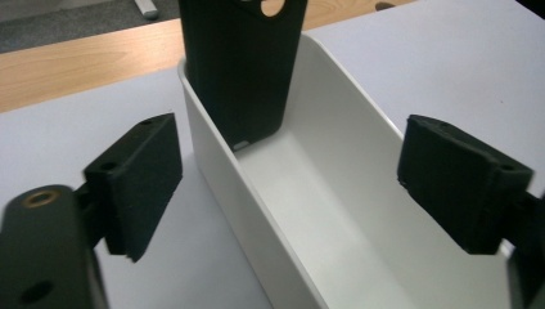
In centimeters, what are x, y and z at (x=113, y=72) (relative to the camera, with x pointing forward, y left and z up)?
(28.8, 16.5, 8.5)

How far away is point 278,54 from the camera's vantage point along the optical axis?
183 mm

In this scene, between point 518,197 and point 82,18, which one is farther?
point 82,18

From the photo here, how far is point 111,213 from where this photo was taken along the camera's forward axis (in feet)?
0.23

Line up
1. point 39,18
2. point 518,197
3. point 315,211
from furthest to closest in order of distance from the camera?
point 39,18 → point 315,211 → point 518,197

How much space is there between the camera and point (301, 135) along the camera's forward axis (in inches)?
9.51

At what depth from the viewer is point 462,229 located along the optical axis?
0.08 m

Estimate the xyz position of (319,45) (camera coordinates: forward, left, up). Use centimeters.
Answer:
(18.6, -3.1, 7.3)

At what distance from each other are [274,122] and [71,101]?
0.574 ft

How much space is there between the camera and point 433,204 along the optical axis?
89 millimetres

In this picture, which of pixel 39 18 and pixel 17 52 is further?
pixel 39 18

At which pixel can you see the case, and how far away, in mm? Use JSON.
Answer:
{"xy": [241, 71], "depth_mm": 175}

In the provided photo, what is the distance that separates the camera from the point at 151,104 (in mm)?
250

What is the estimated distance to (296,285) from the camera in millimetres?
116

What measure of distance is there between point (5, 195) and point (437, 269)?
0.29 meters

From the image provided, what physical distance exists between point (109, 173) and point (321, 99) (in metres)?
0.16

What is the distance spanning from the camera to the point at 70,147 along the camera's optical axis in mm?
215

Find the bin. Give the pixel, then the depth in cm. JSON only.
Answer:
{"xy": [334, 193], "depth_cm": 22.7}

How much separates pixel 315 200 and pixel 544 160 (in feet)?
0.92
